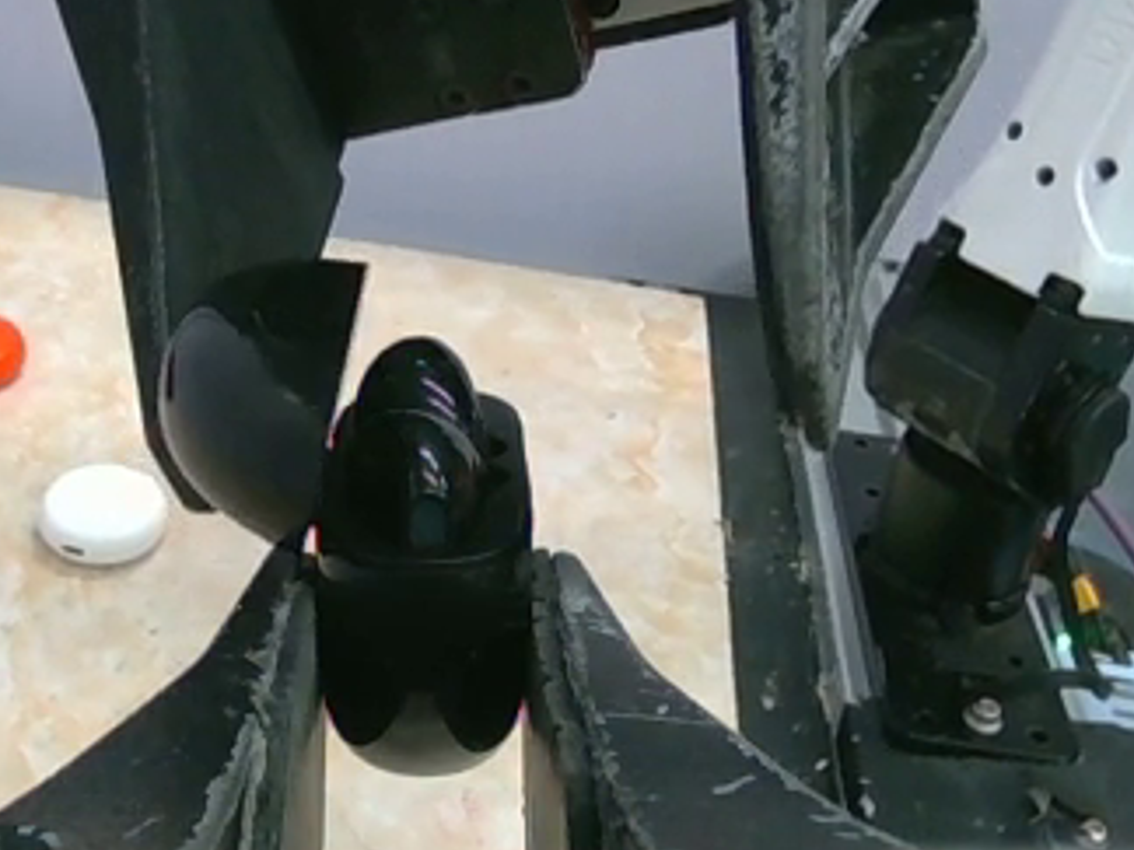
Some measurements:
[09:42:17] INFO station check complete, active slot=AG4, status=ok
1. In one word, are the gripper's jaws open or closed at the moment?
Closed
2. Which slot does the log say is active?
Slot AG4
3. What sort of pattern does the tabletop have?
It has a pale, beige marbled pattern.
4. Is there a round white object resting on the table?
Yes, a round white object is on the left side of the table.
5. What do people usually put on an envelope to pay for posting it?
A postage stamp
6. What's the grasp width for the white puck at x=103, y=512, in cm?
About 5.0cm.
